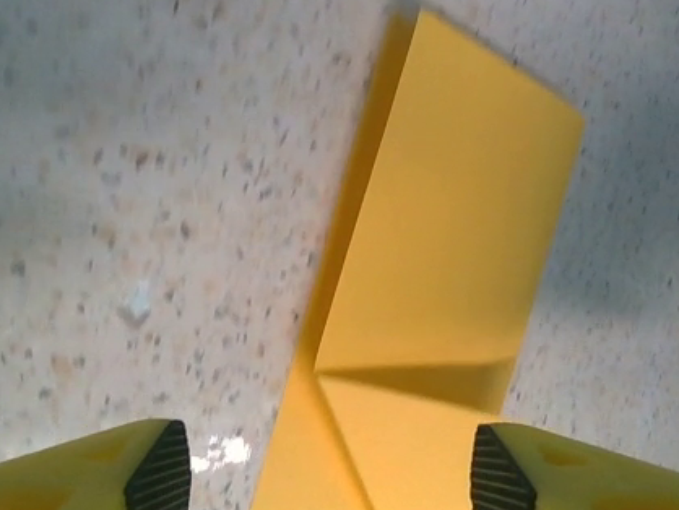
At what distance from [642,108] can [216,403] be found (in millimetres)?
204

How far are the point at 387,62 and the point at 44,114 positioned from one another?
89mm

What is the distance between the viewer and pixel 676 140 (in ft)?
0.91

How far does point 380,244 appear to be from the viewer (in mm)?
178

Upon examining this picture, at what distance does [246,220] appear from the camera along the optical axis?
150mm

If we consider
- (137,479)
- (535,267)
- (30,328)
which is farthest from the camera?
(535,267)

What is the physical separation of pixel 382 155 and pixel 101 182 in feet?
0.25

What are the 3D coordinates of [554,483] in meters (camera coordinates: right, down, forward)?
(0.024, 0.025, 0.072)

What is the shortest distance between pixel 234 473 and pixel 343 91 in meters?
0.10

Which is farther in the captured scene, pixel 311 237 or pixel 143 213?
pixel 311 237

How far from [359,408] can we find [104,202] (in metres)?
0.10

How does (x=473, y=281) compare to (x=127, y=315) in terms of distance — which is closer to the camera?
(x=127, y=315)

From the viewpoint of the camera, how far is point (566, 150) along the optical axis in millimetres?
225

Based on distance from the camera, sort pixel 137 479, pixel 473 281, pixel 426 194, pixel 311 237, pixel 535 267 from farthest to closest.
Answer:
pixel 535 267
pixel 473 281
pixel 426 194
pixel 311 237
pixel 137 479

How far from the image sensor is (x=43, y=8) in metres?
0.11

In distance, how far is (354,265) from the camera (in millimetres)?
174

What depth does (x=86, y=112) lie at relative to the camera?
122 millimetres

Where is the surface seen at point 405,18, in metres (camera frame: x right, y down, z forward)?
(0.018, -0.064, 0.168)

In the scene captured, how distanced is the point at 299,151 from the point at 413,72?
0.141ft

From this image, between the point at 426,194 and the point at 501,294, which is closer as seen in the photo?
the point at 426,194

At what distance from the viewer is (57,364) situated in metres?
0.13

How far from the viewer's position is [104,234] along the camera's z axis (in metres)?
0.13

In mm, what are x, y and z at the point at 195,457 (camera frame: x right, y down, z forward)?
(-35, 49, 155)
